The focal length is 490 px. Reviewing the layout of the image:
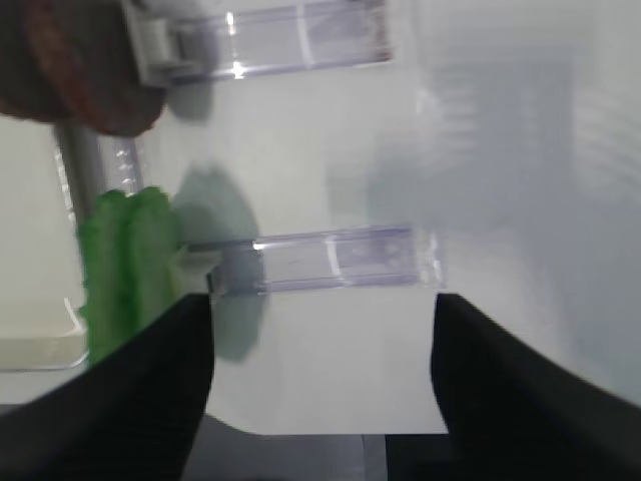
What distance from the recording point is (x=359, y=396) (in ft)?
0.99

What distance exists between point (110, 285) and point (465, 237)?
0.18m

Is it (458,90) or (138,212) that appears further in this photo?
(458,90)

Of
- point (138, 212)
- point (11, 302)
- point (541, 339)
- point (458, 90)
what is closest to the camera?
point (138, 212)

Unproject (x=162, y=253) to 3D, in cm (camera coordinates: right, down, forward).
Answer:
(-7.7, 1.3, 23.4)

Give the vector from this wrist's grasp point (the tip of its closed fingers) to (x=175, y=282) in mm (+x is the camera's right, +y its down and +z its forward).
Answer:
(-71, 2, 115)

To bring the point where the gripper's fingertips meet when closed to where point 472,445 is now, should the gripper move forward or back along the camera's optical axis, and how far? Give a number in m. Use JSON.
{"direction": "back", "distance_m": 0.026}

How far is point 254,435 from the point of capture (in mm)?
318

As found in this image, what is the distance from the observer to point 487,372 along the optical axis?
3.47 inches

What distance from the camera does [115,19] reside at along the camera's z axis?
0.21 meters

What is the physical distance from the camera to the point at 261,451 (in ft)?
1.06

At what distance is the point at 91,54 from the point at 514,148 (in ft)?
0.68

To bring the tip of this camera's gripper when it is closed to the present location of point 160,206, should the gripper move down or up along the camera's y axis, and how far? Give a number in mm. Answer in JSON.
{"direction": "up", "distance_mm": 34}

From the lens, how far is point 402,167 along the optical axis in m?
0.27

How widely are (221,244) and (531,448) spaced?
0.24 metres

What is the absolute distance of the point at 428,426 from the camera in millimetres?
304

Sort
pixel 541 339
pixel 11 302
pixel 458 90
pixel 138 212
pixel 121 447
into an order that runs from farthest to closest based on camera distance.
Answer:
pixel 11 302 → pixel 541 339 → pixel 458 90 → pixel 138 212 → pixel 121 447

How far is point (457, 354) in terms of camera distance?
103mm

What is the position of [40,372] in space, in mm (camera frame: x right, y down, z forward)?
(-185, 96, 322)

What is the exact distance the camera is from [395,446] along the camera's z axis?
31.8 centimetres

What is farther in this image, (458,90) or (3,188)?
(3,188)

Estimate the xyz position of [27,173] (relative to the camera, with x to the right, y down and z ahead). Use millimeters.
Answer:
(-174, -30, 291)

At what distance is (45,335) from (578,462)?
13.03 inches

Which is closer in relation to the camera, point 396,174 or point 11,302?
point 396,174

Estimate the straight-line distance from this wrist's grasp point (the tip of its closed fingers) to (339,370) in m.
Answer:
0.19

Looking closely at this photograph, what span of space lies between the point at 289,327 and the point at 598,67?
21.9 cm

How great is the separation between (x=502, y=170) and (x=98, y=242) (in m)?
0.20
